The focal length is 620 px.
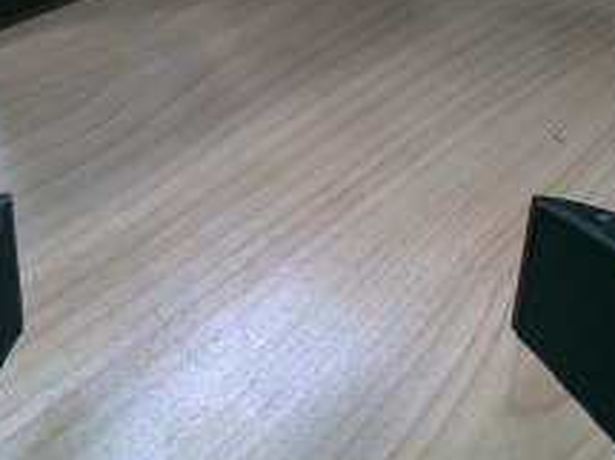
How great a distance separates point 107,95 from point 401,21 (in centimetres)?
12.7

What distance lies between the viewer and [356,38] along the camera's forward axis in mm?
246

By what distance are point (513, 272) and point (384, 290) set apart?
0.038 meters

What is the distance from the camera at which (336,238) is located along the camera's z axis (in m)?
0.178

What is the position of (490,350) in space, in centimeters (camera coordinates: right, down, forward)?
(4.4, 2.9, 16.4)

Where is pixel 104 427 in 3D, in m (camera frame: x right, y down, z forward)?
(-0.044, 0.043, 0.133)

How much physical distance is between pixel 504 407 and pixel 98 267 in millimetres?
104

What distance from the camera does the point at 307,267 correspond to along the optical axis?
0.559ft

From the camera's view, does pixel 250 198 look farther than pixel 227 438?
Yes

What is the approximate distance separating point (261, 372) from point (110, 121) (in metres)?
0.099

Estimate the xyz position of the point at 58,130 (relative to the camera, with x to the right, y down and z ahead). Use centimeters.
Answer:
(-8.0, -3.2, 18.8)

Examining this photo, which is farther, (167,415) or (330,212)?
(330,212)

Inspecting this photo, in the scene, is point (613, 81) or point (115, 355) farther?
point (613, 81)

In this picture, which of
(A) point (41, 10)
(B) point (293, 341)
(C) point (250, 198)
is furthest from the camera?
(A) point (41, 10)

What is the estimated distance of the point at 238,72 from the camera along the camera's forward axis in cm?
22.1

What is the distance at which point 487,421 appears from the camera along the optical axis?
0.151 meters

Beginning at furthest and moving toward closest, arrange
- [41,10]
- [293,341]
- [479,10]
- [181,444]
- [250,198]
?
[479,10]
[41,10]
[250,198]
[293,341]
[181,444]

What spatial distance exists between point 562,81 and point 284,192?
126 millimetres

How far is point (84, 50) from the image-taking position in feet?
0.712

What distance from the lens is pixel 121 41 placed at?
224mm

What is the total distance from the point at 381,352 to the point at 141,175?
8.5 centimetres

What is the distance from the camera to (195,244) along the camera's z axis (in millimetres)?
169

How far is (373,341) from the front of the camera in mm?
159
